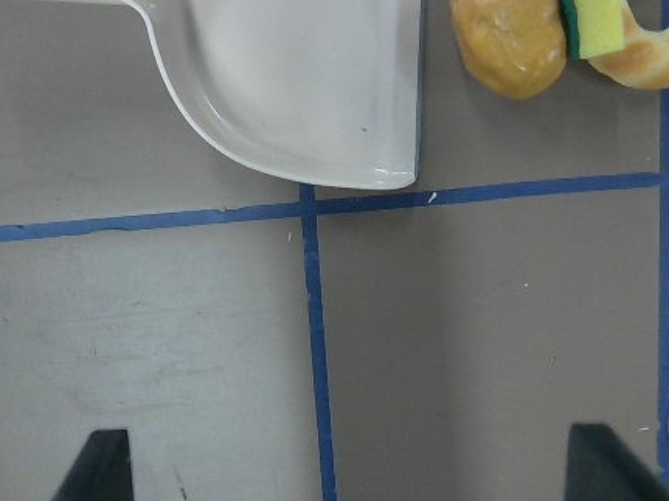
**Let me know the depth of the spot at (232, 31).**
Its depth is about 451 mm.

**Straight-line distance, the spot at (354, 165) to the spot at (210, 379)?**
Close to 173 mm.

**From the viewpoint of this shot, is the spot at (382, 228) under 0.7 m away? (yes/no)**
Yes.

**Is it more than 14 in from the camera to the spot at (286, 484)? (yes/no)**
Yes.

